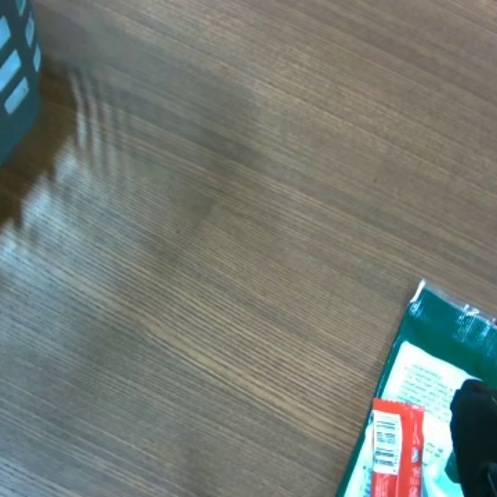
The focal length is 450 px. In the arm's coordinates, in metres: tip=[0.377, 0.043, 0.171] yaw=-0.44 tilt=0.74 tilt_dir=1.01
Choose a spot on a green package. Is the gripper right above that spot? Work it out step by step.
Green package: at (457, 345)
Spot straight below the gripper: (188, 388)
Error right in the image ≈ 0.175 m
Error up in the image ≈ 0.027 m
Image right, in the arm's axes = (cos(yaw), sin(yaw)) = (cos(-0.44), sin(-0.44)) = (0.905, -0.426)
Image up, in the arm's axes = (-sin(yaw), cos(yaw)) = (0.426, 0.905)
Move = error right * image right + error up * image up = 0.175 * (0.905, -0.426) + 0.027 * (0.426, 0.905) = (0.170, -0.050) m
Goal = tip + move = (0.377, 0.043) + (0.170, -0.050) = (0.547, -0.007) m
Length of the move = sqrt(0.170^2 + (-0.050)^2) = 0.177 m
Lined up (within 0.02 m)? 0.177 >= 0.02, so no
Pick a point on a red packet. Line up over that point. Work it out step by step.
Red packet: at (398, 441)
Spot straight below the gripper: (188, 388)
Error right in the image ≈ 0.129 m
Error up in the image ≈ -0.031 m
Image right, in the arm's axes = (cos(yaw), sin(yaw)) = (cos(-0.44), sin(-0.44)) = (0.905, -0.426)
Image up, in the arm's axes = (-sin(yaw), cos(yaw)) = (0.426, 0.905)
Move = error right * image right + error up * image up = 0.129 * (0.905, -0.426) + (-0.031) * (0.426, 0.905) = (0.104, -0.083) m
Goal = tip + move = (0.377, 0.043) + (0.104, -0.083) = (0.481, -0.040) m
Length of the move = sqrt(0.104^2 + (-0.083)^2) = 0.133 m
Lined up before the move (within 0.02 m)? 0.133 >= 0.02, so no
